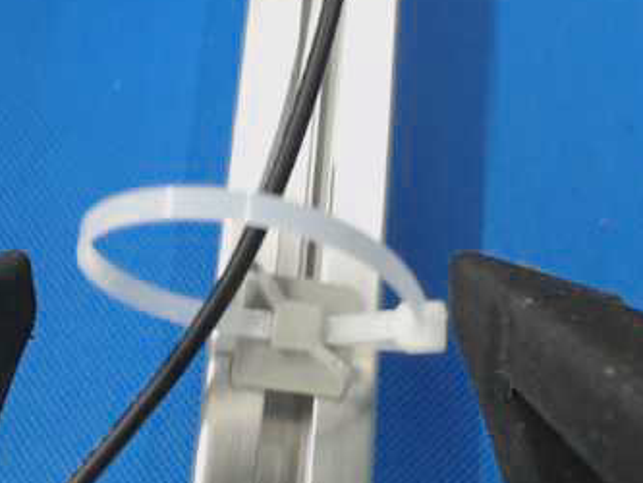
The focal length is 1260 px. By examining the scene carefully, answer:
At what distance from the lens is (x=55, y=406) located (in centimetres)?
22.8

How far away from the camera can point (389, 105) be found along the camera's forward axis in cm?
23.1

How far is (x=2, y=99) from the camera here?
0.834 feet

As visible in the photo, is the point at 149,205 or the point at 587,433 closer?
the point at 587,433

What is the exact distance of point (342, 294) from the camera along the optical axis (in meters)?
0.207

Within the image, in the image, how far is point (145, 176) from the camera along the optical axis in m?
0.250

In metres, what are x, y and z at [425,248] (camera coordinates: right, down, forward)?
(0.020, 0.001, 0.247)

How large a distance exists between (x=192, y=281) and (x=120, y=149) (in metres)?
0.032

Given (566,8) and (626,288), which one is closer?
(626,288)

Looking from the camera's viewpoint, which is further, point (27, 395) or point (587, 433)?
point (27, 395)

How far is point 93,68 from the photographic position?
0.850 feet

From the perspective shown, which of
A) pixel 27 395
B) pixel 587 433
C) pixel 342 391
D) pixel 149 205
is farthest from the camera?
pixel 27 395

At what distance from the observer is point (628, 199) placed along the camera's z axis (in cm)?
25.6

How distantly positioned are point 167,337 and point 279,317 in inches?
1.64

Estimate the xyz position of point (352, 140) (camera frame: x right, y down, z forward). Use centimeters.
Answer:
(0.6, -1.8, 22.8)

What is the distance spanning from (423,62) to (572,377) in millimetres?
162

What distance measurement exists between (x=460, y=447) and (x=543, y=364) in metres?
0.115

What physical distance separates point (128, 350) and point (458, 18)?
0.101m

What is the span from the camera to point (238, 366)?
201mm

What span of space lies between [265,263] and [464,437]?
53mm

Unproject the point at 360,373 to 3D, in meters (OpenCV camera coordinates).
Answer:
(0.006, 0.022, 0.205)

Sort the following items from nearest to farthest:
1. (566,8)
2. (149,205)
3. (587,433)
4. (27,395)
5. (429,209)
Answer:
(587,433) → (149,205) → (27,395) → (429,209) → (566,8)

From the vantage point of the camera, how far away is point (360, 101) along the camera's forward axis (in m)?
0.231
